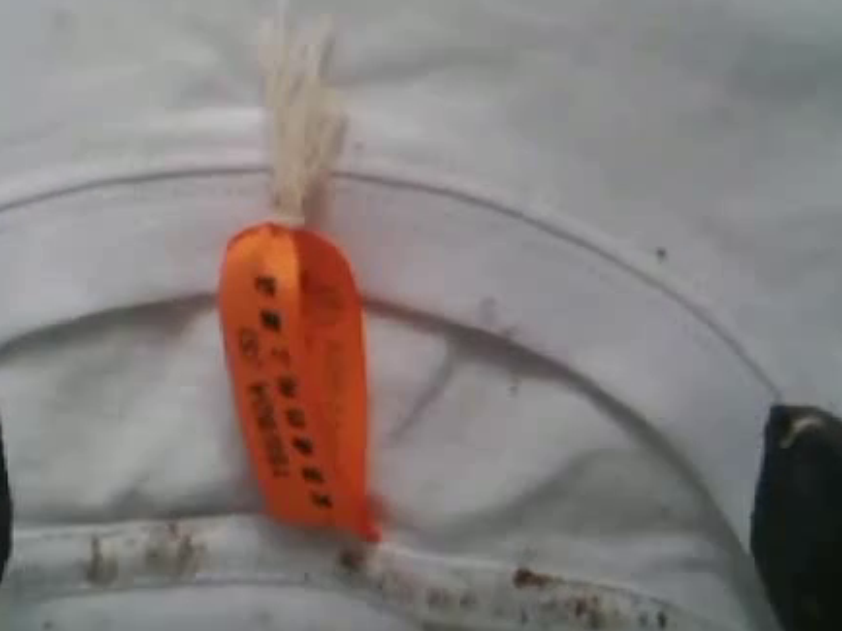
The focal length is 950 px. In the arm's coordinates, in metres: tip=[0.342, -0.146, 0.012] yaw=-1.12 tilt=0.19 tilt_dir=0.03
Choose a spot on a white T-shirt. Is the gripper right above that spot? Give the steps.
White T-shirt: pixel (668, 63)
Going straight down, the gripper lands at: (378, 407)
Gap right in the picture: about 0.043 m
Gap up in the picture: about 0.049 m
Picture right, in the arm's axes = (cos(yaw), sin(yaw)) = (cos(-1.12), sin(-1.12)) = (0.436, -0.900)
Picture up, in the arm's axes = (-sin(yaw), cos(yaw)) = (0.900, 0.436)
Move = gap right * picture right + gap up * picture up = 0.043 * (0.436, -0.900) + 0.049 * (0.900, 0.436) = (0.063, -0.017) m
Goal = tip + move = (0.342, -0.146) + (0.063, -0.017) = (0.405, -0.163) m
Distance to move = sqrt(0.063^2 + (-0.017)^2) = 0.065 m
Lined up (within 0.02 m)? 0.065 >= 0.02, so no
